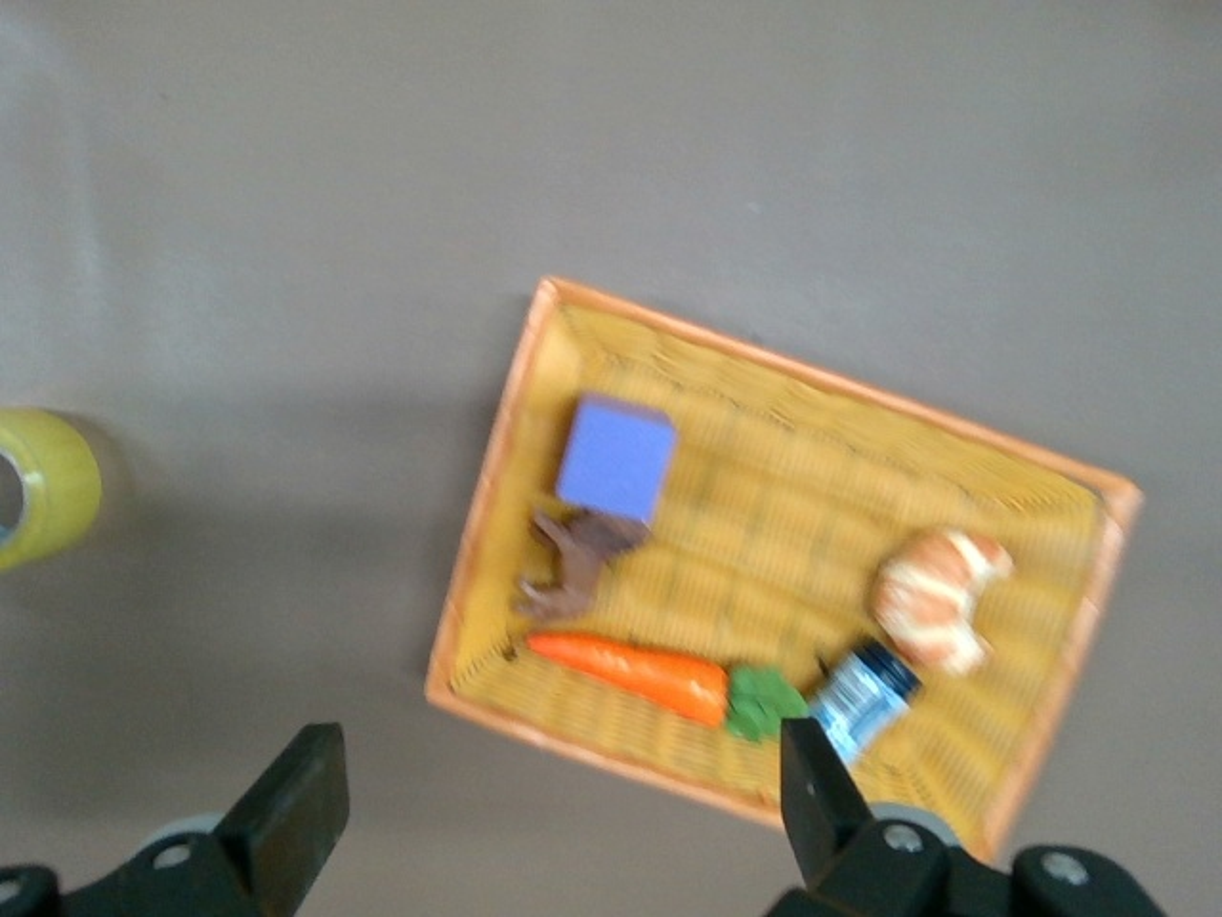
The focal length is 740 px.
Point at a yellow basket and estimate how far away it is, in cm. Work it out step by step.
Location: (808, 469)
Endpoints: (698, 800), (844, 379)
Size in pixels = √((844 − 698)² + (800 − 379)²) = 446 px
Real size ≈ 28.3 cm
Distance = focal length × real size ÷ size in pixels = 740 × 28.3 ÷ 446 = 47.0 cm
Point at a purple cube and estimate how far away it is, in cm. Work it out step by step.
Location: (621, 440)
Endpoints: (569, 445), (665, 471)
Size in pixels = √((665 − 569)² + (471 − 445)²) = 99 px
Real size ≈ 5.9 cm
Distance = focal length × real size ÷ size in pixels = 740 × 5.9 ÷ 99 = 44.1 cm
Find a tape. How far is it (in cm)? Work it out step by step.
Location: (48, 467)
Endpoints: (50, 415), (50, 553)
Size in pixels = 553 − 415 = 138 px
Real size ≈ 9.4 cm
Distance = focal length × real size ÷ size in pixels = 740 × 9.4 ÷ 138 = 50.4 cm
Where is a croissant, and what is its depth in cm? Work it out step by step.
Location: (927, 591)
Endpoints: (918, 664), (957, 530)
Size in pixels = √((957 − 918)² + (664 − 530)²) = 140 px
Real size ≈ 9.1 cm
Distance = focal length × real size ÷ size in pixels = 740 × 9.1 ÷ 140 = 48.1 cm
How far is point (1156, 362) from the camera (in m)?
0.495
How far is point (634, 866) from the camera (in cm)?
54.5
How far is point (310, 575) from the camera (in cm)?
52.4
